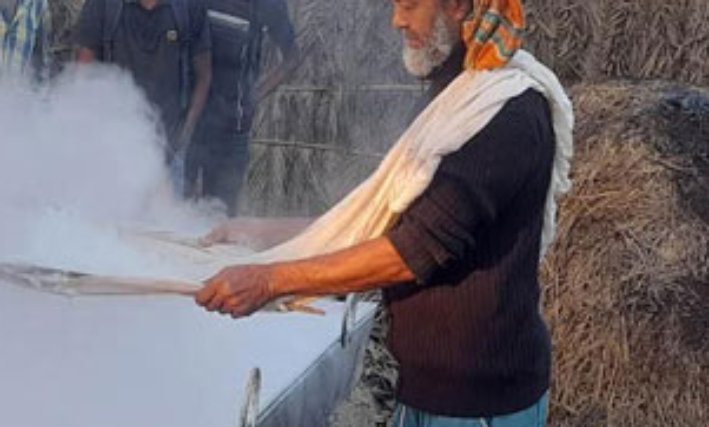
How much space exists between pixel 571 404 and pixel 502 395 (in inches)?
118

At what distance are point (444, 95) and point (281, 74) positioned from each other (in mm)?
3995

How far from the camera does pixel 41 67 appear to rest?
202 inches

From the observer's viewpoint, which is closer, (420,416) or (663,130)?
(420,416)

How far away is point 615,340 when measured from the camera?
5688 mm

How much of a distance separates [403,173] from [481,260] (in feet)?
0.96

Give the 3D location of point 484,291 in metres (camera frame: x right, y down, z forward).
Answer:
(0.32, 0.19, 2.82)

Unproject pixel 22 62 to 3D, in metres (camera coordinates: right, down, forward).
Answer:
(-1.49, -0.68, 4.89)

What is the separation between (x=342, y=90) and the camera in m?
9.89

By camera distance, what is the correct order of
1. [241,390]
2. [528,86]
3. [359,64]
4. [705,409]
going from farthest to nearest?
[359,64], [705,409], [241,390], [528,86]

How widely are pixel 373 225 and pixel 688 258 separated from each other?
325 centimetres

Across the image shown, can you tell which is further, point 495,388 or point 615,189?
point 615,189

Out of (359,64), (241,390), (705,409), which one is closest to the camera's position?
(241,390)

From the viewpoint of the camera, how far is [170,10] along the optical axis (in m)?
5.83

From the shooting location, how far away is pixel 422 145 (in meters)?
2.72

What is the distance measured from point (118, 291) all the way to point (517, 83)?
1.09m

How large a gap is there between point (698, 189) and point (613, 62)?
3.62 m

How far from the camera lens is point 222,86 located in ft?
20.2

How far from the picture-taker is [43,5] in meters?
5.07

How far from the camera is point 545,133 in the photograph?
275 cm

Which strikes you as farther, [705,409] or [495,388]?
[705,409]

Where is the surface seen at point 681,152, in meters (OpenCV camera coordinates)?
(1.70, -0.32, 6.10)

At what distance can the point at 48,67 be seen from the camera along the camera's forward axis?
17.2ft
